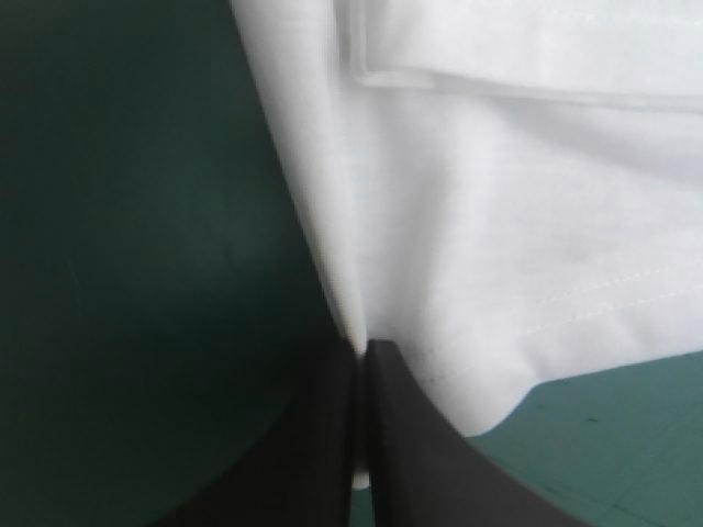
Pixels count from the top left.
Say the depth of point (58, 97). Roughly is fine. Its depth is about 107 mm.
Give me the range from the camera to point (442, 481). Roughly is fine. It's roughly 68 mm from the lens.
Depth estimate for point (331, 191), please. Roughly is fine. I'd estimate 111 mm.
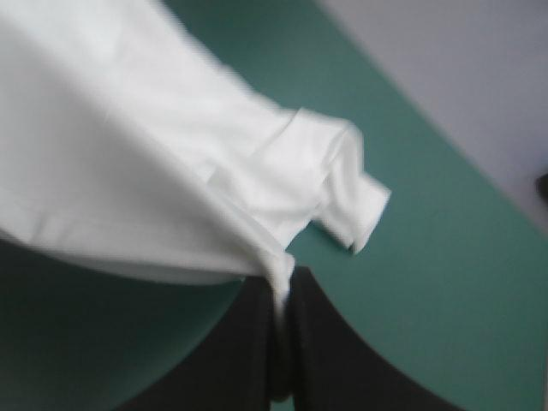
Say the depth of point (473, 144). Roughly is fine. Its depth is about 691 mm.
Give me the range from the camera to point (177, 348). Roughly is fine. It's roughly 358 mm from the lens.
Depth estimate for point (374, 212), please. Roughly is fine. I'd estimate 519 mm.
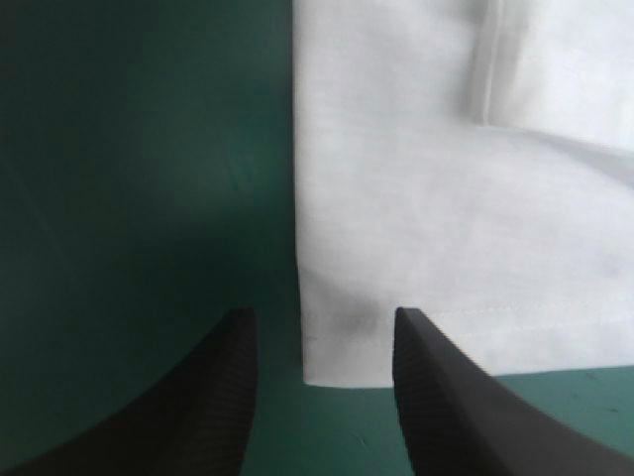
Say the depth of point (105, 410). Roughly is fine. Its depth is about 145 mm.
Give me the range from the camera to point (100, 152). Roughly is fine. It's roughly 128 mm from the lens.
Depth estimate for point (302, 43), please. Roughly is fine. I'd estimate 122 mm.
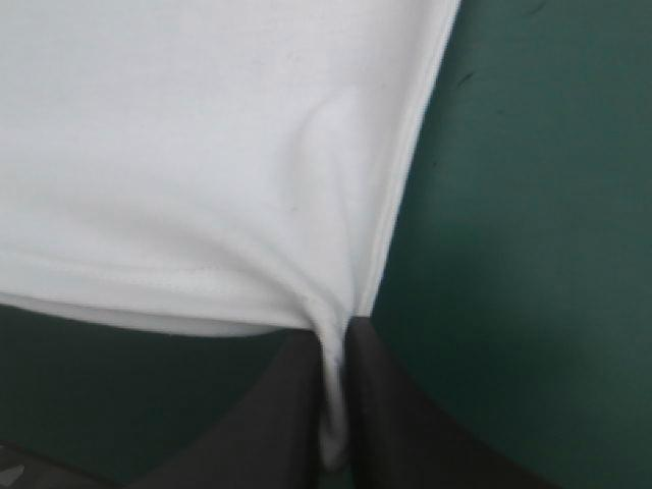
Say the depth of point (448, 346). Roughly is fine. Its depth is about 171 mm.
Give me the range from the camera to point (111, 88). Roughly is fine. It's roughly 204 mm from the lens.
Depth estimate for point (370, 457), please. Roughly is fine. I'd estimate 71 mm.
